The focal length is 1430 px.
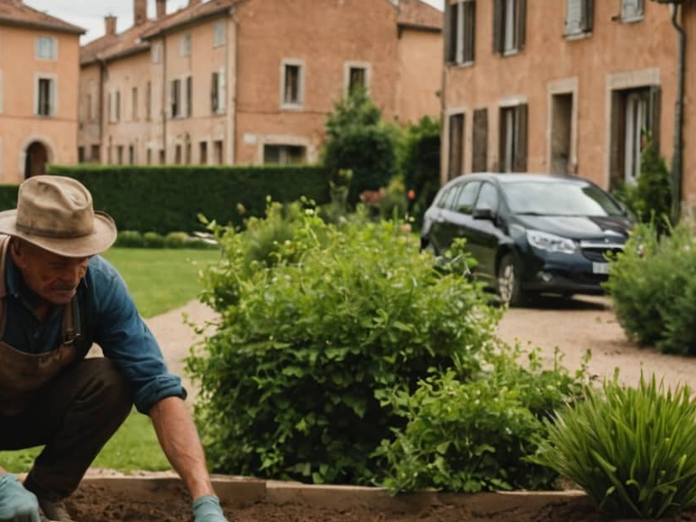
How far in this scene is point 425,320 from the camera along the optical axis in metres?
6.30

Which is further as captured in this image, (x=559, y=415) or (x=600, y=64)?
(x=600, y=64)

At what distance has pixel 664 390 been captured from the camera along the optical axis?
5499 mm

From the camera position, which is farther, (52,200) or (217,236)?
(217,236)

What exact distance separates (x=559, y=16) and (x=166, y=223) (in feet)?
49.5

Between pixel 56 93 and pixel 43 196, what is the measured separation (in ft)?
208

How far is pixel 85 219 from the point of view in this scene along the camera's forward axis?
4.74 meters

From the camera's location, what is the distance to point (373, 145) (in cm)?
3810

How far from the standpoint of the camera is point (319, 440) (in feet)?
20.5

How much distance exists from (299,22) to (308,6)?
0.68 m

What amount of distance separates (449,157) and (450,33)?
8.99 ft

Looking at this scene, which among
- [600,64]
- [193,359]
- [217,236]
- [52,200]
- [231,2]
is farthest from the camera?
[231,2]

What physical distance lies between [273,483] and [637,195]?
1816cm

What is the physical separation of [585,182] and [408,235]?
1263cm

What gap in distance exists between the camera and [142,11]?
75.6 m

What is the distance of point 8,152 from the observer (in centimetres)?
6484

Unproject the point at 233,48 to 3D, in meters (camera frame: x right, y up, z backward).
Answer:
(-4.12, 7.59, -51.19)

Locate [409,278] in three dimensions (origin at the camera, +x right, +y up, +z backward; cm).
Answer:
(28, -8, -645)

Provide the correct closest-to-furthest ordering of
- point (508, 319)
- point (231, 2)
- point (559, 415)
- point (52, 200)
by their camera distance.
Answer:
1. point (52, 200)
2. point (559, 415)
3. point (508, 319)
4. point (231, 2)

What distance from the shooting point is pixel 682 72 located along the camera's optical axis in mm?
22690

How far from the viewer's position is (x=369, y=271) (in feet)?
21.3

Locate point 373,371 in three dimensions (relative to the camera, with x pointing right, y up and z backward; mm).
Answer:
(110, -477, -6158)

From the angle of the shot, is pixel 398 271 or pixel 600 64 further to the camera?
pixel 600 64
